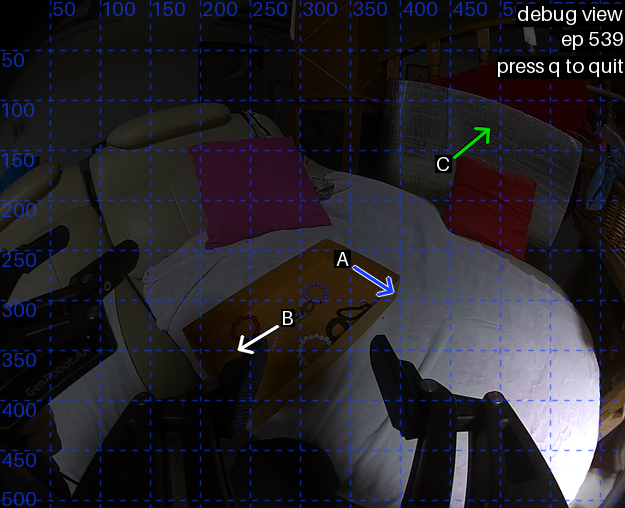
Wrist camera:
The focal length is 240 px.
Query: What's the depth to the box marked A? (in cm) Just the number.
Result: 42.9
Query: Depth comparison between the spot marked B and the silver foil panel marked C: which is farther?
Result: silver foil panel marked C
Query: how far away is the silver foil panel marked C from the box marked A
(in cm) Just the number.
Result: 97.5
